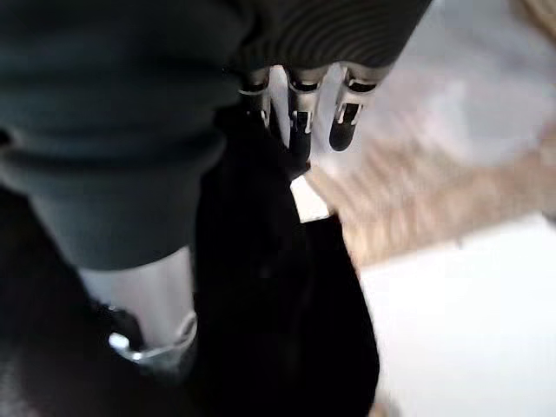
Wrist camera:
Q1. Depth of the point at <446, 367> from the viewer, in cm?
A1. about 69.0 centimetres

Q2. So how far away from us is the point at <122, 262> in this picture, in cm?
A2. about 8.2 centimetres

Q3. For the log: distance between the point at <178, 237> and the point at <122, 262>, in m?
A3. about 0.017 metres

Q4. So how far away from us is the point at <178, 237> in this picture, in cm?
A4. about 8.7 centimetres

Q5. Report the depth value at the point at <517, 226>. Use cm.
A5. about 49.0 centimetres

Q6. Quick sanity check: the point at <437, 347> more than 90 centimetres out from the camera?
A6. no

